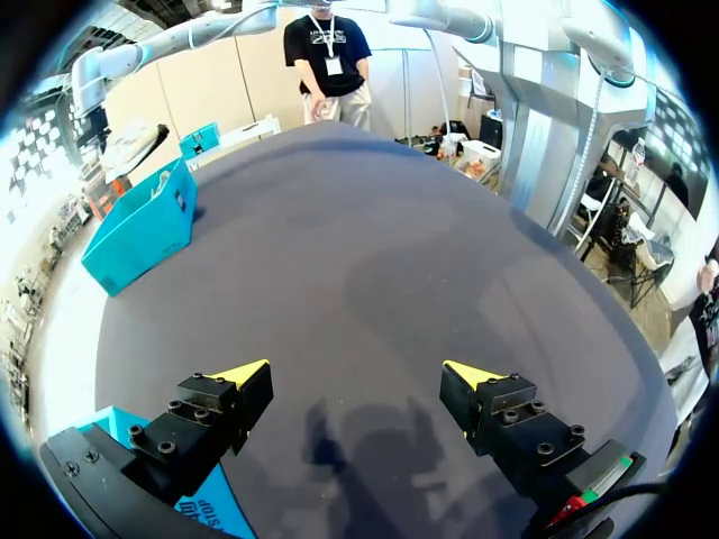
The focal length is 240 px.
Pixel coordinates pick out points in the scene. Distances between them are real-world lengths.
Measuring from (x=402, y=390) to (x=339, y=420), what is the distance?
7.3 centimetres

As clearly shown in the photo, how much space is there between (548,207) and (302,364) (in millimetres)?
836

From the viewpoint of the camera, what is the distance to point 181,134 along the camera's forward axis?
1.496 metres

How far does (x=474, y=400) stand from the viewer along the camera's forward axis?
0.065 meters

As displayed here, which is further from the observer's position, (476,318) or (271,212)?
(271,212)

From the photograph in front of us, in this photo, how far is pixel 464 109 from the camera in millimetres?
2223

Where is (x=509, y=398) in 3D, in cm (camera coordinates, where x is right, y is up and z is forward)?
(4.7, -3.8, 5.5)

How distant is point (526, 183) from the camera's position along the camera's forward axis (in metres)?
0.569

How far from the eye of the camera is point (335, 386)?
0.769 ft

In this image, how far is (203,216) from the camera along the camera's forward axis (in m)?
0.504

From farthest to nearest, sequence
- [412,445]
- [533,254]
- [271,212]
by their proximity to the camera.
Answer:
[271,212] → [533,254] → [412,445]

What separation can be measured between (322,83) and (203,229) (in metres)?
1.193

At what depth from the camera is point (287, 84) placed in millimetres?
1601

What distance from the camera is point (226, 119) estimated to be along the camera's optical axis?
5.279 feet

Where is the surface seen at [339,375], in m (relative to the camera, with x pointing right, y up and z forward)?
(-0.019, -0.110, 0.243)

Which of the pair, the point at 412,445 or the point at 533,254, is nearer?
the point at 412,445

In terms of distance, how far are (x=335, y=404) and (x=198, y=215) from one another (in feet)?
1.888

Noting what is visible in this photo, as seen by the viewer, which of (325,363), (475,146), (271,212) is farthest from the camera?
(475,146)

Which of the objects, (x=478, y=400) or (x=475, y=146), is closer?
(x=478, y=400)

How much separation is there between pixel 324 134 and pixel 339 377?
872mm

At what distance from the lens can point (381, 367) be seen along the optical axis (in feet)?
0.802

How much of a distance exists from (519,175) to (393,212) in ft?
1.694

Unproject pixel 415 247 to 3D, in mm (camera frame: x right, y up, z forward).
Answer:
(88, 42, 356)
